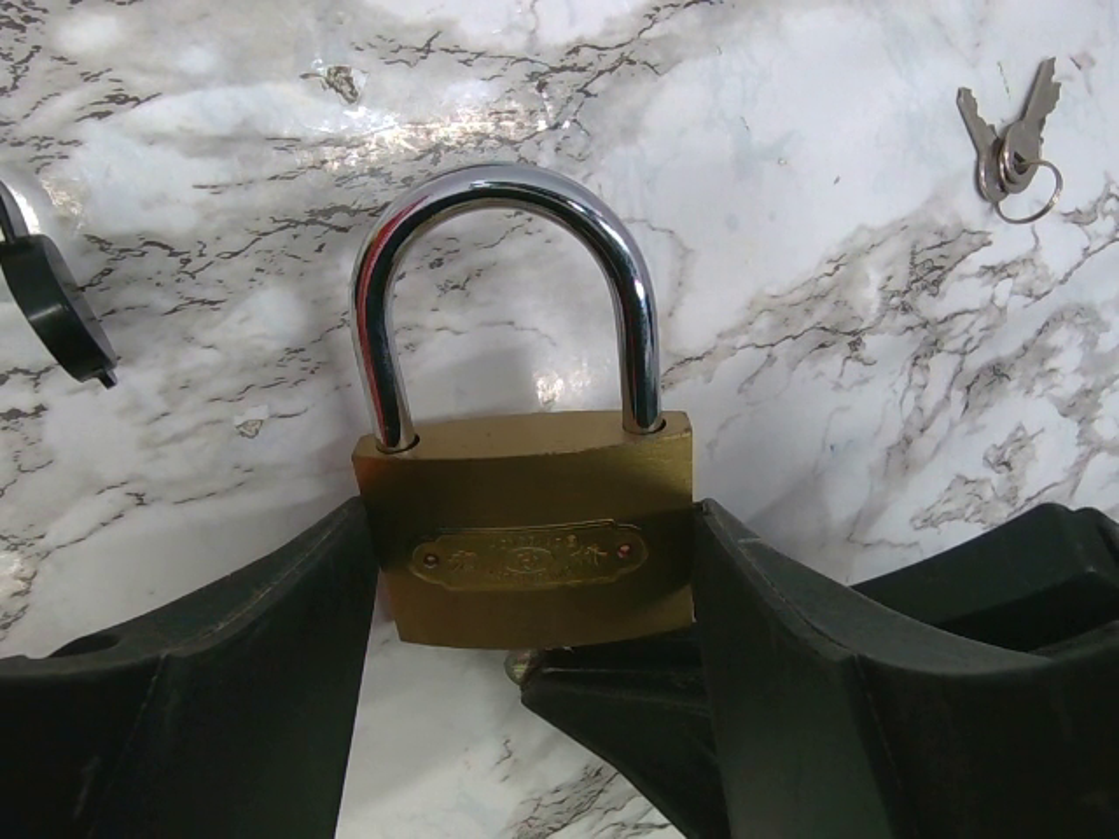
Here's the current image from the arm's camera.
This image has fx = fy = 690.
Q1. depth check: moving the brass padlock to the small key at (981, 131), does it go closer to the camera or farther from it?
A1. Farther

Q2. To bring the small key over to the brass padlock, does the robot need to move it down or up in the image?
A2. Down

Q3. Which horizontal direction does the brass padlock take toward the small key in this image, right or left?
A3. Right

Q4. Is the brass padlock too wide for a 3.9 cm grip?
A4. Yes

